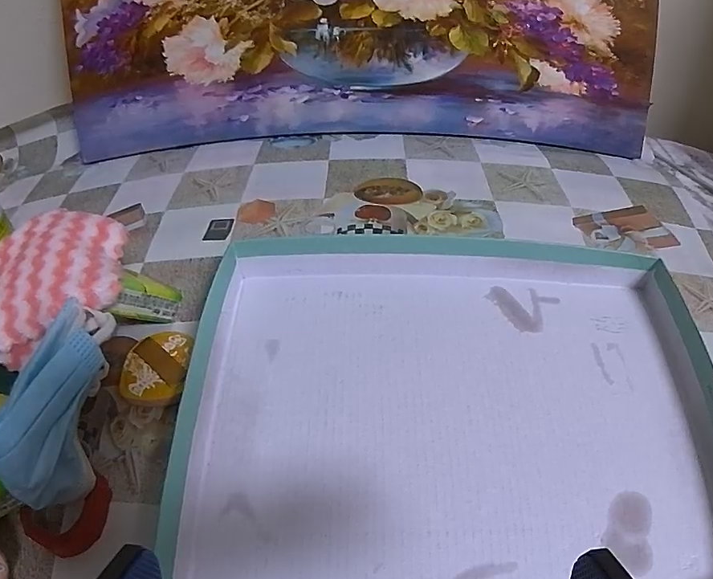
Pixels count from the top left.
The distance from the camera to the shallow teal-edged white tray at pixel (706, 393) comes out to 23.3cm.
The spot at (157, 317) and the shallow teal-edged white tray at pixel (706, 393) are 33.6cm apart.
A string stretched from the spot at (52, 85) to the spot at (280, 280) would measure 47.7cm.
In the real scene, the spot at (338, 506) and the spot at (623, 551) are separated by 14.4cm, point to point.
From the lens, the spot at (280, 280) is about 31.7cm away.
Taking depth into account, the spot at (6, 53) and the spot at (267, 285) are 53.2cm apart.
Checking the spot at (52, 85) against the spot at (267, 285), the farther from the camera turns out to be the spot at (52, 85).
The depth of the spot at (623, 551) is 18.9cm.
